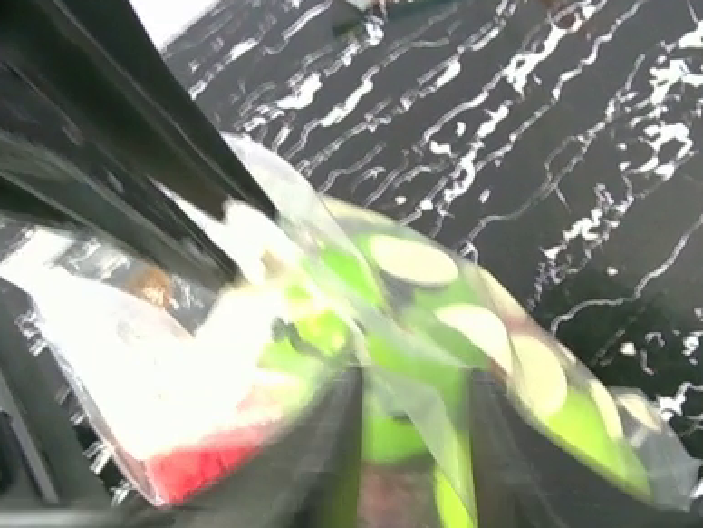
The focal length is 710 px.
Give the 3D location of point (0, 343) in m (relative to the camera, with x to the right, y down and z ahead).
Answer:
(-0.272, 0.063, 0.577)

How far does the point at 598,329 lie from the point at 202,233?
26.3cm

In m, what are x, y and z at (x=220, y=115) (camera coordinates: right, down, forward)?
(-0.112, -0.128, 0.634)

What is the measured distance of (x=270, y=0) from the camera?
72.2 centimetres

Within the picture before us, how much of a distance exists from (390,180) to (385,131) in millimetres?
52

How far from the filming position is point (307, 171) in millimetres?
536

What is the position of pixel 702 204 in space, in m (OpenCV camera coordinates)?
(0.190, -0.033, 0.369)

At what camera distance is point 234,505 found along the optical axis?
0.08 m

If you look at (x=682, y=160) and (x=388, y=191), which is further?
(x=388, y=191)

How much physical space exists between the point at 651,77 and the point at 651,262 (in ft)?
0.48

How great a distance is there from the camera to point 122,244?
0.15 meters

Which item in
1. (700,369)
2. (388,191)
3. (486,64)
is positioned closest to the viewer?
(700,369)

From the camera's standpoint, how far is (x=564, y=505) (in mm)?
75

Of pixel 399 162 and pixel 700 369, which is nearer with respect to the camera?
pixel 700 369

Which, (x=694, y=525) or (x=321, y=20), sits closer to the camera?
(x=694, y=525)

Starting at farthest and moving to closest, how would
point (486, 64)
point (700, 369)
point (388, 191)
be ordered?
point (486, 64), point (388, 191), point (700, 369)

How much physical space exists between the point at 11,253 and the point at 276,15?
0.33 meters

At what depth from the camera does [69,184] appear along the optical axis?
13.1cm

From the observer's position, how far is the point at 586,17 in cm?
50.3

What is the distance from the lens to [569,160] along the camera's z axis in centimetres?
43.0

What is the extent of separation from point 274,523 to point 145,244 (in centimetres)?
8.4

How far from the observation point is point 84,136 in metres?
0.13
